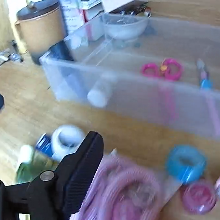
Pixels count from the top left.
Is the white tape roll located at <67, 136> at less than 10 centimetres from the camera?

Nope.

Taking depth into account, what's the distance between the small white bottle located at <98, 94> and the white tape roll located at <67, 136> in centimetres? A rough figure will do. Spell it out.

Seven centimetres.

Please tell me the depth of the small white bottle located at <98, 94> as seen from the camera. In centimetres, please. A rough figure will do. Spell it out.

Twenty-six centimetres.

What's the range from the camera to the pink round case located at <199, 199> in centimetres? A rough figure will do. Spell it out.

Sixteen centimetres.

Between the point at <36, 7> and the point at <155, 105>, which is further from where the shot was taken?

The point at <36, 7>.

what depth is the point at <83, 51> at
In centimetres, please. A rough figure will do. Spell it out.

Thirty-three centimetres.

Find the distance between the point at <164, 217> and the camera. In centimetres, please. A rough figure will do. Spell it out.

Seventeen centimetres.

